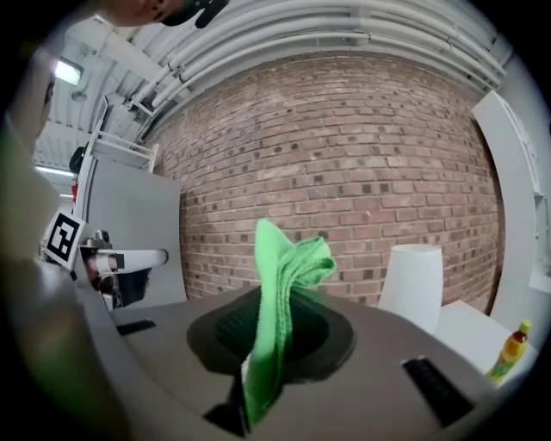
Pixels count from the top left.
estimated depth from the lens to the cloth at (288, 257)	0.111 m
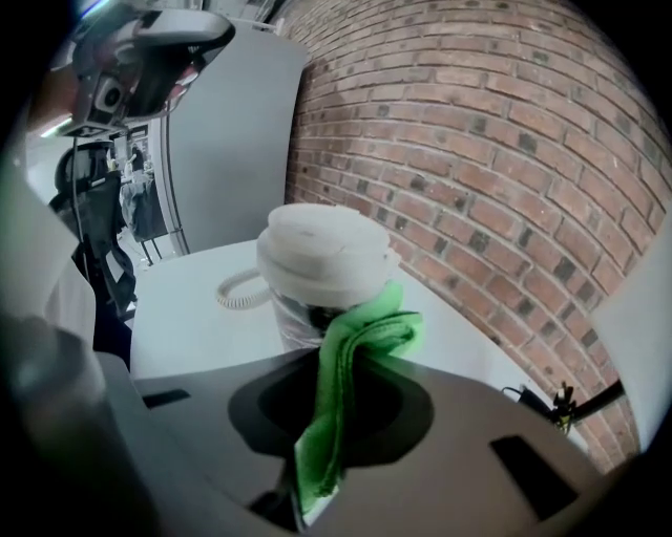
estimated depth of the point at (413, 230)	0.391 m
